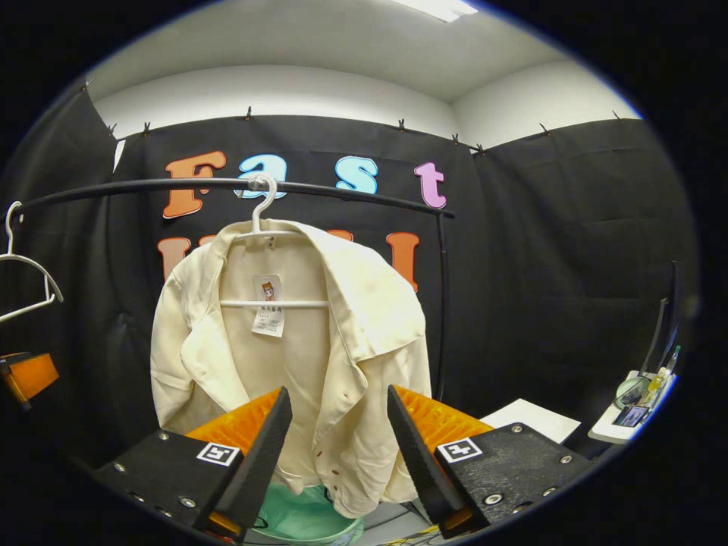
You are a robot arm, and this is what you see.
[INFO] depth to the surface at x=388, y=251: 103 centimeters
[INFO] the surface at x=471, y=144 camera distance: 138 centimeters
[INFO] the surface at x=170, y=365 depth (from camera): 24 centimeters
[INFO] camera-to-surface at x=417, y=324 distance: 25 centimeters
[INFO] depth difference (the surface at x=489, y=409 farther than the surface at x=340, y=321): 91 centimeters
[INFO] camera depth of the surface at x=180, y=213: 75 centimeters
